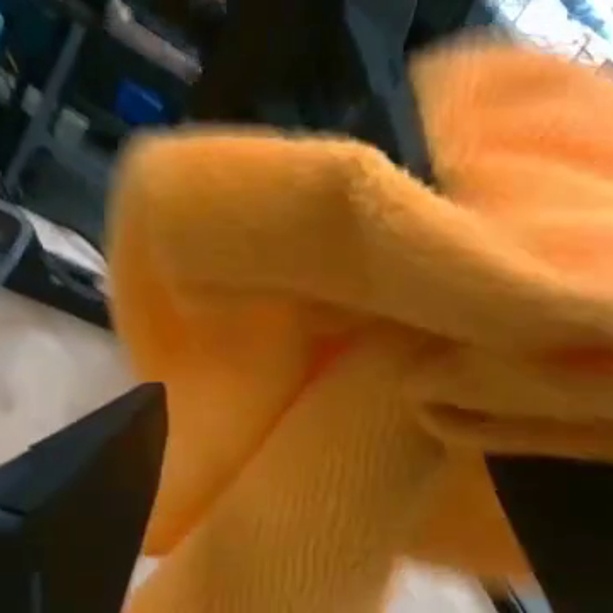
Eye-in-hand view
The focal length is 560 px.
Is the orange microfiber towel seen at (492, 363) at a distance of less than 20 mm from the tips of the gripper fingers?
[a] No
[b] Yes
[a] No
